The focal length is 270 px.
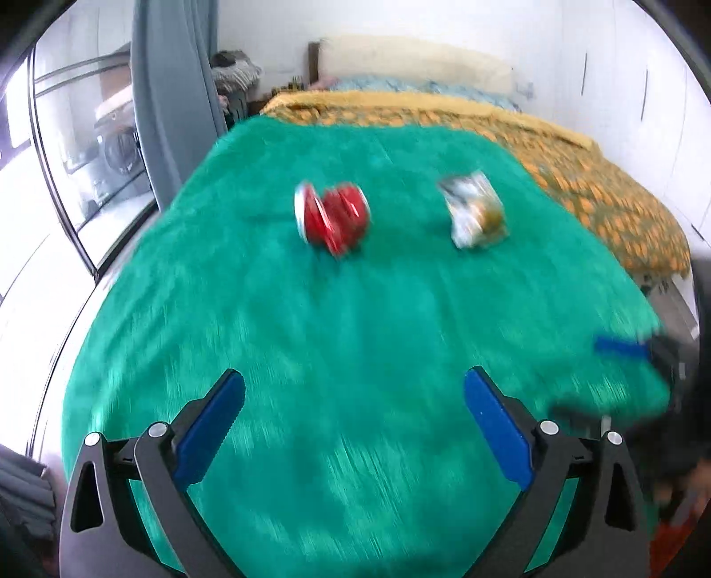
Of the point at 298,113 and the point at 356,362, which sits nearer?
the point at 356,362

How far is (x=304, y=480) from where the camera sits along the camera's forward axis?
0.381ft

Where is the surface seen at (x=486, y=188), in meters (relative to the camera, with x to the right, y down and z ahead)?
(0.135, -0.111, 0.243)

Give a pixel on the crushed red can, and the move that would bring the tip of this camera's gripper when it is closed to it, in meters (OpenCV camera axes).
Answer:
[332, 217], offset (-0.018, -0.098, 0.081)

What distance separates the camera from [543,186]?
17.67 inches

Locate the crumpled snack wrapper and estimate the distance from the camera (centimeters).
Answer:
(474, 209), 24.5 centimeters

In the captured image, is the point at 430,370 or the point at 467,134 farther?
the point at 467,134

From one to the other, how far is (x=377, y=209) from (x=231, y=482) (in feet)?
0.947

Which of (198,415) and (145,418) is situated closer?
(198,415)

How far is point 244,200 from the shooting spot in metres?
0.323

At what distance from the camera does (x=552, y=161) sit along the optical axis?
54.4 centimetres

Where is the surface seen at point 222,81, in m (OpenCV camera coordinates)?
(-0.956, -1.553, 1.331)

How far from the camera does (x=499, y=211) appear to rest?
24.7cm

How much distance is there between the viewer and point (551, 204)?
1.160 feet

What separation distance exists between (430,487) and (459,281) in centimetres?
16.3

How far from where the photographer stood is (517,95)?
5.431ft

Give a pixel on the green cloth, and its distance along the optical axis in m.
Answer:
(356, 356), 0.172 m

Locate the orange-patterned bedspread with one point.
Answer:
(600, 191)

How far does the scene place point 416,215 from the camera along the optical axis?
293mm

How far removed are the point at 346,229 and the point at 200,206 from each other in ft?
0.793

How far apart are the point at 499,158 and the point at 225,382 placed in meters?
0.611
